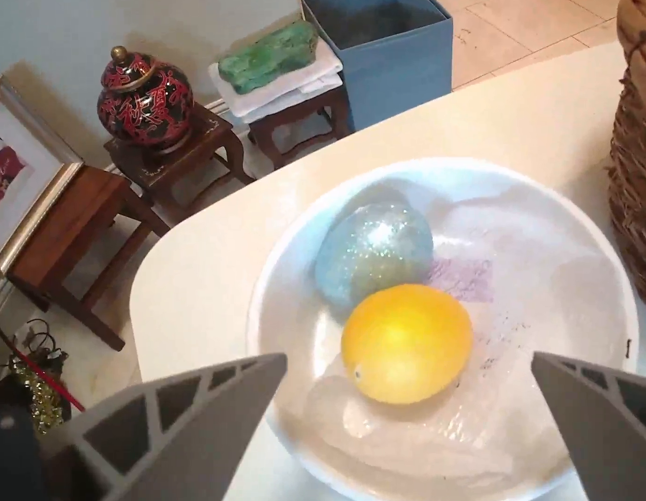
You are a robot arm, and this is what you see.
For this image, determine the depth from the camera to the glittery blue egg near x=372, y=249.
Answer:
That's 17.9 centimeters.
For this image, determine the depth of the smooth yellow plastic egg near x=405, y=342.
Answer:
That's 15.1 centimeters.
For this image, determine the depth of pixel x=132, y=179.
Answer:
That's 115.3 centimeters.
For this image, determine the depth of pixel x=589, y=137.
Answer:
That's 24.8 centimeters.
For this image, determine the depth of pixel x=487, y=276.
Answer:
That's 19.6 centimeters.
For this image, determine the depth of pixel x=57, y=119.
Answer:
That's 115.5 centimeters.
